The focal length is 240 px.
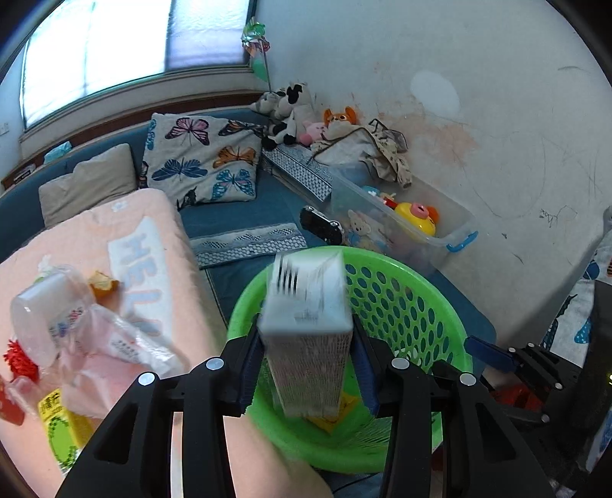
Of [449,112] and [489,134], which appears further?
[449,112]

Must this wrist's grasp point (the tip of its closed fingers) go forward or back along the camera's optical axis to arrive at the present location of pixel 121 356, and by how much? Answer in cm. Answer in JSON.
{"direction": "forward", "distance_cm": 2.2}

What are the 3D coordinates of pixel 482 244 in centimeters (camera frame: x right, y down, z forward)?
(58.7, -5.2, 61.8)

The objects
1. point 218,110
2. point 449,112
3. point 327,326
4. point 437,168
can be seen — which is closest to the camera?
point 327,326

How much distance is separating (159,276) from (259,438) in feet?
0.746

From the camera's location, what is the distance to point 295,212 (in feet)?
3.149

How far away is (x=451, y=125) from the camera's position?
56.7cm

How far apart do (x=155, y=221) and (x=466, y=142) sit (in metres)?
0.854

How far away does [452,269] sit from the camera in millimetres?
745

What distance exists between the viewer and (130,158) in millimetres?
809

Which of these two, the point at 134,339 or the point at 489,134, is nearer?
the point at 134,339

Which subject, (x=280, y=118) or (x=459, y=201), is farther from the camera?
(x=280, y=118)

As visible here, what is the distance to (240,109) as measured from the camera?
1062 mm

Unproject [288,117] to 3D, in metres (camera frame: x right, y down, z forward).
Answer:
(-0.086, -0.734, 1.046)

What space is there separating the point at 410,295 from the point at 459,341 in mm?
100

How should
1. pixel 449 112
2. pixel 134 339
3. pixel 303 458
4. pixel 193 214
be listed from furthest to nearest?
1. pixel 193 214
2. pixel 449 112
3. pixel 134 339
4. pixel 303 458

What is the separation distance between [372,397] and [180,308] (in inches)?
9.29

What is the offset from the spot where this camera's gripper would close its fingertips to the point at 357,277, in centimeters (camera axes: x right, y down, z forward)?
(7.5, -1.0, 20.7)

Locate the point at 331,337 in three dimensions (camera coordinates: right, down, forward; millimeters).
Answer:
(11, 31, 93)

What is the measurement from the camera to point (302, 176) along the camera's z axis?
0.953 metres

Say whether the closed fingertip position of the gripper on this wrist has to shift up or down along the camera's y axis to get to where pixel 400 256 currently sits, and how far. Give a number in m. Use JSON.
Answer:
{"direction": "up", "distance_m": 0.046}

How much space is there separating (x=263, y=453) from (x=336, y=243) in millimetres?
702

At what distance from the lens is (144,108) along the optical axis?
931 mm

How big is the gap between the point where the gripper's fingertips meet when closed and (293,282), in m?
0.033

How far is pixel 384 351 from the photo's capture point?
8.5 cm

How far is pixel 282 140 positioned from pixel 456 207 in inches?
33.45

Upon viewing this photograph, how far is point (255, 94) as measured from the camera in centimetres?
124.5
